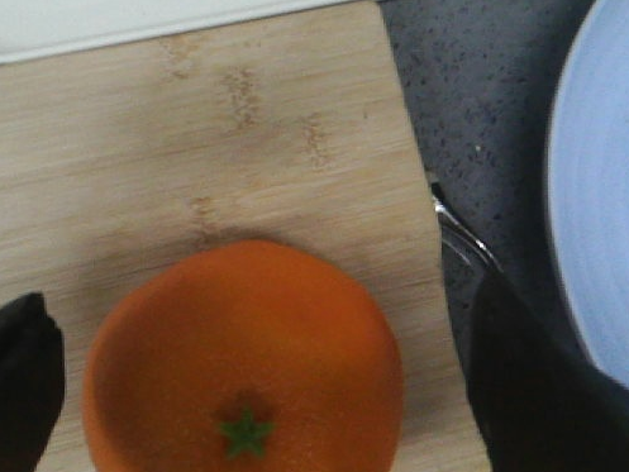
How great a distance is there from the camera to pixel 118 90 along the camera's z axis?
185 millimetres

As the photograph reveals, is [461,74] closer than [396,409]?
No

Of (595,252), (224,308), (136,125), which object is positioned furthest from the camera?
(595,252)

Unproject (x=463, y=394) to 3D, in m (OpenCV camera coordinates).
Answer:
(0.044, 0.047, 0.191)

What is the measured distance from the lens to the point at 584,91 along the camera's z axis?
7.98 inches

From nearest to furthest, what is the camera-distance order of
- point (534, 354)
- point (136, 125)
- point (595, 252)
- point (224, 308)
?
point (534, 354) < point (224, 308) < point (136, 125) < point (595, 252)

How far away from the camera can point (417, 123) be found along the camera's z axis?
213mm

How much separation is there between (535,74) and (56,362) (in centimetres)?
18.9

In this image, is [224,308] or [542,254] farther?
[542,254]

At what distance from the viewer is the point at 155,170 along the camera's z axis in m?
0.18

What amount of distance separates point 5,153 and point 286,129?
0.08 meters

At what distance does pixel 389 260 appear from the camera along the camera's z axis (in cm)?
19.2

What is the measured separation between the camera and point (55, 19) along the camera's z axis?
197 millimetres

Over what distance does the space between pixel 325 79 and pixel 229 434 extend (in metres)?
0.12

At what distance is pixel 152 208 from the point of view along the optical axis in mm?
183

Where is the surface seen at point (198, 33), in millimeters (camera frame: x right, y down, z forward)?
(-36, -63, 190)

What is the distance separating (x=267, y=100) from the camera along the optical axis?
0.19 m

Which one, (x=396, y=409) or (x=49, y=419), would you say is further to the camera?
(x=396, y=409)

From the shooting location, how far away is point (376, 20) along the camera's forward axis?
0.653ft

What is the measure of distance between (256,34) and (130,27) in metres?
0.04

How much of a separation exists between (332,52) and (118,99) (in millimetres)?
68

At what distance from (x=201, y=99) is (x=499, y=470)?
134mm

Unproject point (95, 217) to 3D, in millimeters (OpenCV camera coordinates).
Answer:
(-65, -6, 181)
